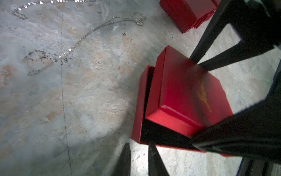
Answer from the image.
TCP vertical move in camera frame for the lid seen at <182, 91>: Up.
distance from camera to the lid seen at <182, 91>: 9 centimeters.
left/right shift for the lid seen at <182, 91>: Right by 4 centimeters.
